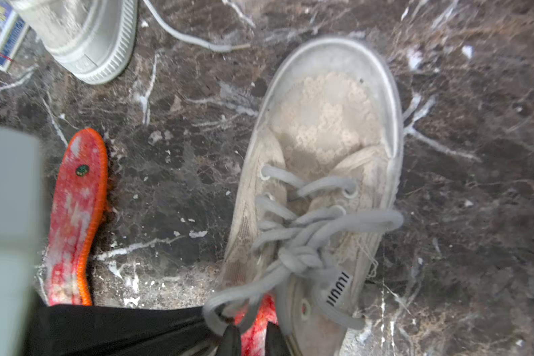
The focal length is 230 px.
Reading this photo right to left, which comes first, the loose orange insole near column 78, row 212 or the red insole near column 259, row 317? the red insole
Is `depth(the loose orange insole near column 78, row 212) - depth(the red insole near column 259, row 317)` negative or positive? positive
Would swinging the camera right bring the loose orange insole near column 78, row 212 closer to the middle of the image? no
